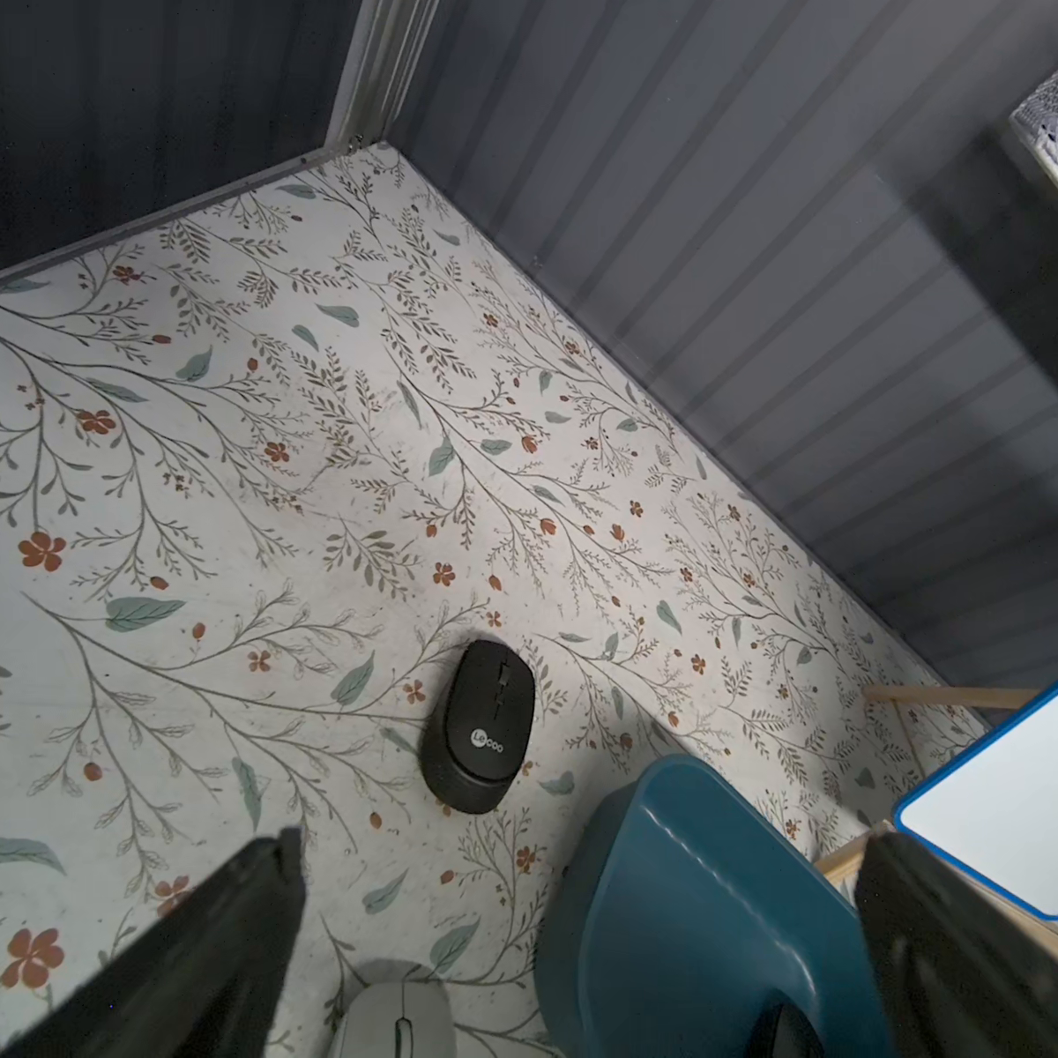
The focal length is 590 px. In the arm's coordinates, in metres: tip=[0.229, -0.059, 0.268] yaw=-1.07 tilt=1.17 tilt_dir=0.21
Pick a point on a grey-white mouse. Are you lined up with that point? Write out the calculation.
Grey-white mouse: at (399, 1023)
Going straight down, the gripper lands at: (259, 931)
Gap right in the image ≈ 0.064 m
Gap up in the image ≈ -0.031 m
Image right, in the arm's axes = (cos(yaw), sin(yaw)) = (cos(-1.07), sin(-1.07)) = (0.480, -0.877)
Image up, in the arm's axes = (-sin(yaw), cos(yaw)) = (0.877, 0.480)
Move = gap right × image right + gap up × image up = 0.064 × (0.480, -0.877) + (-0.031) × (0.877, 0.480) = (0.004, -0.071) m
New position = tip + move = (0.229, -0.059) + (0.004, -0.071) = (0.233, -0.130) m
Distance to move = √(0.004² + (-0.071)²) = 0.071 m
Lined up (within 0.02 m)? 0.071 ≥ 0.02, so no
